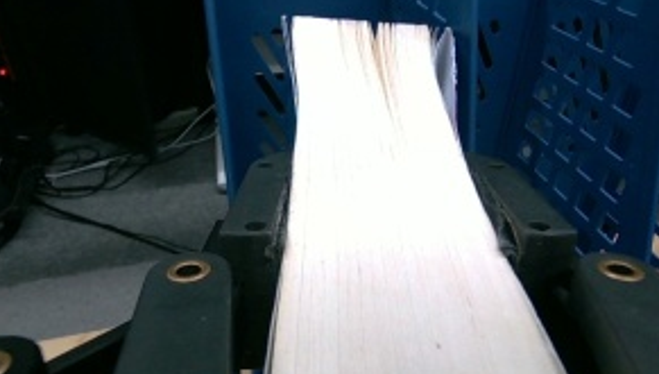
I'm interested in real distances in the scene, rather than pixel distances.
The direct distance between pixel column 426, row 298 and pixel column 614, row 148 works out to 182 millimeters.
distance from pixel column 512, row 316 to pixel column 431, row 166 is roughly 36 millimeters
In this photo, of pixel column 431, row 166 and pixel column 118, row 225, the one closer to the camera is pixel column 431, row 166.
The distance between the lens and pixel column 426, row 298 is 75 millimeters.
